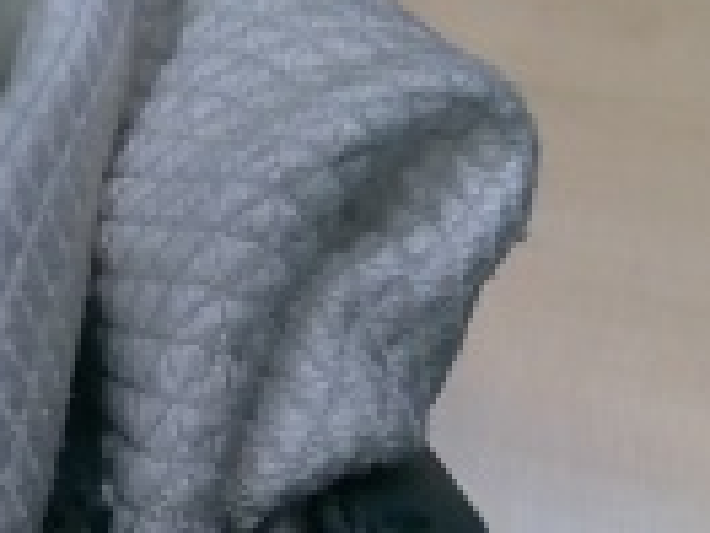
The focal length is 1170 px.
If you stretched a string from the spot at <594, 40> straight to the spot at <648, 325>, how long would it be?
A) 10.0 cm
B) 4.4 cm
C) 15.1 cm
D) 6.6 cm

D) 6.6 cm

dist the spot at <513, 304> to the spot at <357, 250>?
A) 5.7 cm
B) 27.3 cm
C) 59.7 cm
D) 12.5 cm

D) 12.5 cm

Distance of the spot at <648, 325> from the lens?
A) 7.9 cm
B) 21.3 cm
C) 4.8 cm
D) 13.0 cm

B) 21.3 cm

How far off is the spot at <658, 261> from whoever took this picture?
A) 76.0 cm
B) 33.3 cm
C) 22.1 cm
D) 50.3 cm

C) 22.1 cm

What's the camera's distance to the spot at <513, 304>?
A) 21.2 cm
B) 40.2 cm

A) 21.2 cm

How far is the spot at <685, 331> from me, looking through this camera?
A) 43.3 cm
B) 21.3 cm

B) 21.3 cm

